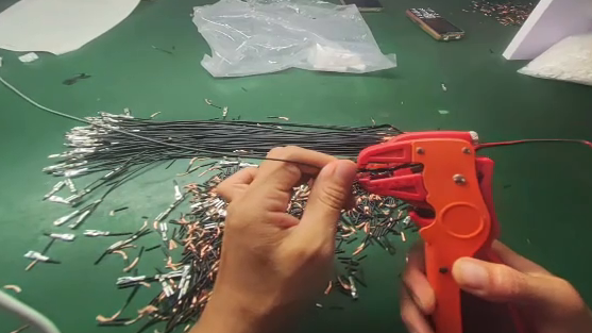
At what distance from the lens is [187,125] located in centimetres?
37.1

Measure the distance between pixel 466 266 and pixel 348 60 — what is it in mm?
336

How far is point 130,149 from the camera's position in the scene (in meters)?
0.354

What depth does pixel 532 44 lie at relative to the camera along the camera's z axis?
0.417 meters

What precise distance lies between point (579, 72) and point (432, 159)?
15.65 inches

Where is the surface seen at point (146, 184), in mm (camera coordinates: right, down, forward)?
(-129, 16, 339)

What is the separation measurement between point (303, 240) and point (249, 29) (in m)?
0.388

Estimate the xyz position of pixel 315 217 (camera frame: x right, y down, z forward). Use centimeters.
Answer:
(1.1, 3.1, 18.6)

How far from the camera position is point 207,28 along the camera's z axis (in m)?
0.422

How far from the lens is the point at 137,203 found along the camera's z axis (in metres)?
0.329

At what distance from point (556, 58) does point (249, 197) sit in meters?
0.489

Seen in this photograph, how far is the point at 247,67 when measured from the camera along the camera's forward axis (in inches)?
16.35

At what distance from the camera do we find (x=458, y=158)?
0.185 meters

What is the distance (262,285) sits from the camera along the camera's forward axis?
0.180 m

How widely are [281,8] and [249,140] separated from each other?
333 mm

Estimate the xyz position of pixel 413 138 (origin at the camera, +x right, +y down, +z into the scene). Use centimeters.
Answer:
(6.7, -1.9, 19.0)

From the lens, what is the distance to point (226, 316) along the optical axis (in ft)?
0.624
